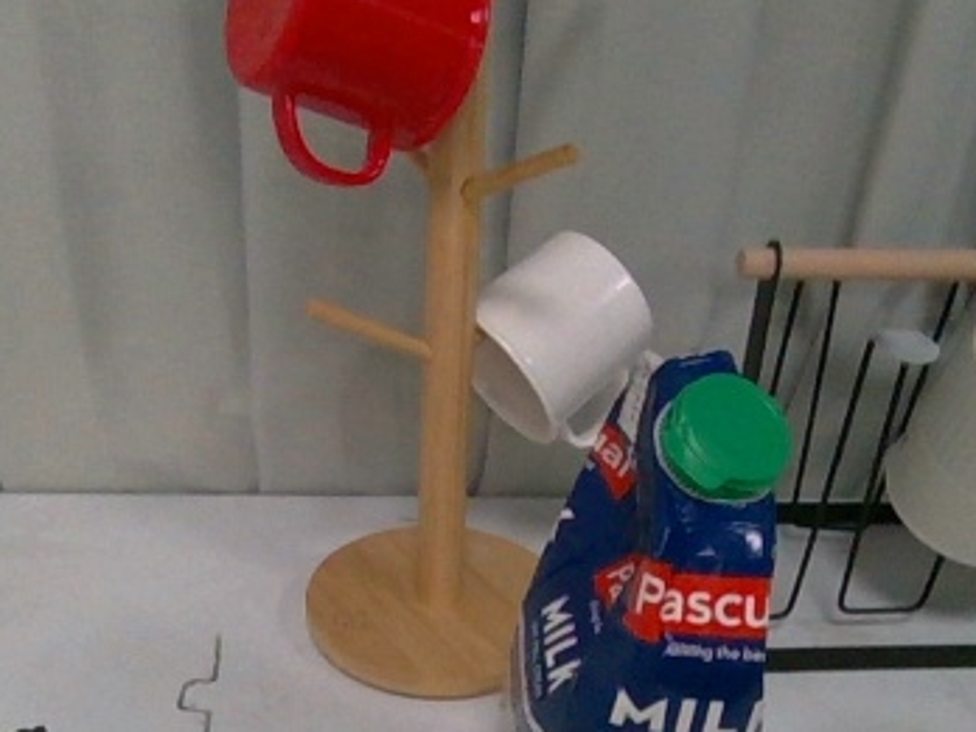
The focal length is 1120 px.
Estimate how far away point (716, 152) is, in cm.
50.9
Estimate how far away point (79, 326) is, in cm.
55.4
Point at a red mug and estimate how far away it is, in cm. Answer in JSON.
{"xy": [354, 9], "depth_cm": 35.4}
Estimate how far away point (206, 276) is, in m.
0.54
